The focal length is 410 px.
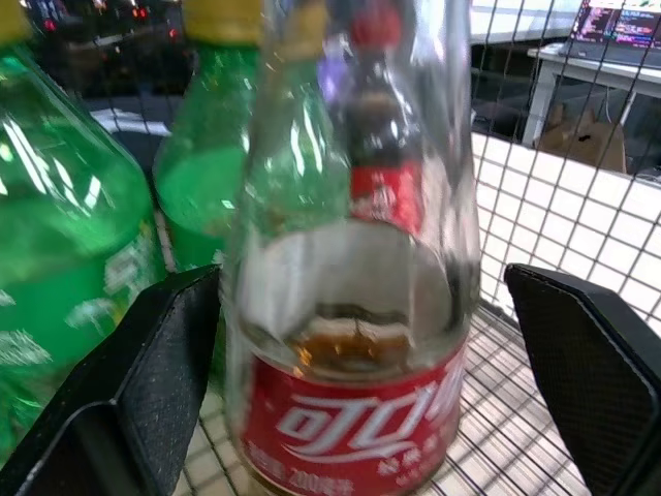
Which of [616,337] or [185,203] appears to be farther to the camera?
[185,203]

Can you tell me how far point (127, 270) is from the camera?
0.113m

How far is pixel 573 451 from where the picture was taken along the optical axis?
0.242 feet

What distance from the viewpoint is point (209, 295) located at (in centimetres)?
8.8

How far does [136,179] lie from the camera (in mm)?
118

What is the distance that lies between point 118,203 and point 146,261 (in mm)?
19

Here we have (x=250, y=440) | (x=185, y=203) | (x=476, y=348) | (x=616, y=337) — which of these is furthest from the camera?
(x=476, y=348)

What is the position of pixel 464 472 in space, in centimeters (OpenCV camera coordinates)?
(5.3, 8.8, 16.0)

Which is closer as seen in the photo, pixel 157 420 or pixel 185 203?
pixel 157 420

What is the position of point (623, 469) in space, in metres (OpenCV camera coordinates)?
(0.045, 0.033, 0.062)

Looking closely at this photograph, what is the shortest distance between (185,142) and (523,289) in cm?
10.3

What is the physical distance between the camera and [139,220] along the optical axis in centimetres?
11.5

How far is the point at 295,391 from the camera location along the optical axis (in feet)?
0.239

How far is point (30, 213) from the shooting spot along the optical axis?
0.095 m

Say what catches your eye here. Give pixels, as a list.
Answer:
- glass bottle [352,341]

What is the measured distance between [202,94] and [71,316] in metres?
0.071

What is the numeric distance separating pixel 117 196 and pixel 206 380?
0.188 feet

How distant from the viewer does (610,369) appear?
0.209 ft
